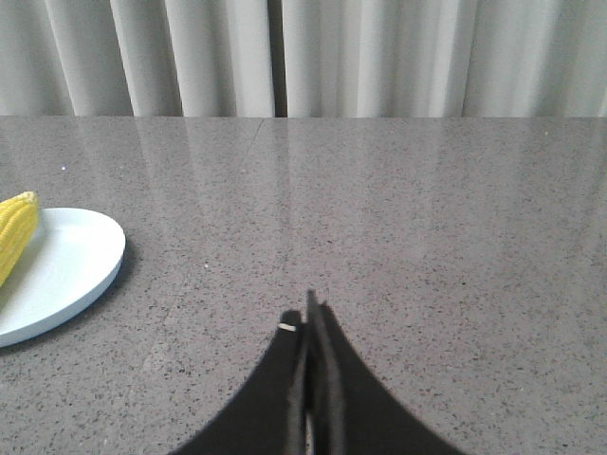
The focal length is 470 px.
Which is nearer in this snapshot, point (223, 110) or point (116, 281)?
point (116, 281)

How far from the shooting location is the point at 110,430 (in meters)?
0.28

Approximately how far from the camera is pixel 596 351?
32.3cm

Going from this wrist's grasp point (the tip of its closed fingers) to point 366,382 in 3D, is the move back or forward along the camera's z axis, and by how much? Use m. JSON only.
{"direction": "back", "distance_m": 0.037}

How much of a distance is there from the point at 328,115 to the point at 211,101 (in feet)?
0.65

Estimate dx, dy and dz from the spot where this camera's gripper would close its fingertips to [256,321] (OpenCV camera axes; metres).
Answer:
(-0.036, 0.048, 0.240)

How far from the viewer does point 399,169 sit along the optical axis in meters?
0.58

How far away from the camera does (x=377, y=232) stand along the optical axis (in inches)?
18.12

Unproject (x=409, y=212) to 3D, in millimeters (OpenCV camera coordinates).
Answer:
(114, -4, 491)

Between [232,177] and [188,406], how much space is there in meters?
0.33

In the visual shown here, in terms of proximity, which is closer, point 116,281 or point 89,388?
point 89,388

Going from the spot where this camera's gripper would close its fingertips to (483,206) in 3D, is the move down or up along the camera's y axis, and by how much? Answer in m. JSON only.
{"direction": "up", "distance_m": 0.043}

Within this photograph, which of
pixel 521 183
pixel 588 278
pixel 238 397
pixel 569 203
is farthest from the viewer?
pixel 521 183

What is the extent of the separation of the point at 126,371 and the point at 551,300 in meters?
0.32

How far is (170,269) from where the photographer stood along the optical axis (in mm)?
418

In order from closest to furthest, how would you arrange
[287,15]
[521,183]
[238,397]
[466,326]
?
[238,397]
[466,326]
[521,183]
[287,15]

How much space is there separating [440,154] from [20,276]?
1.622ft

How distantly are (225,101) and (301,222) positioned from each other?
402 millimetres

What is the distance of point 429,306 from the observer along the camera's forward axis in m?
0.37

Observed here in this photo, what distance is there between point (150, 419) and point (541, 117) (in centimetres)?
71.2

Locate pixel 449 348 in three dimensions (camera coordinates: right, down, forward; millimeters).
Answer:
(104, 92, 328)

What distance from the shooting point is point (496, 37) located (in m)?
0.70

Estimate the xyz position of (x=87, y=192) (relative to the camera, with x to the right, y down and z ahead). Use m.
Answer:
(-0.250, -0.028, 0.553)

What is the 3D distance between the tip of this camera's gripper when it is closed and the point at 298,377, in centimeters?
3.5

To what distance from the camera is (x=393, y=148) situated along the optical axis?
641 millimetres

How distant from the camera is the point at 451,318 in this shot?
35.4 cm

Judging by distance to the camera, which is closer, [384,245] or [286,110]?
[384,245]
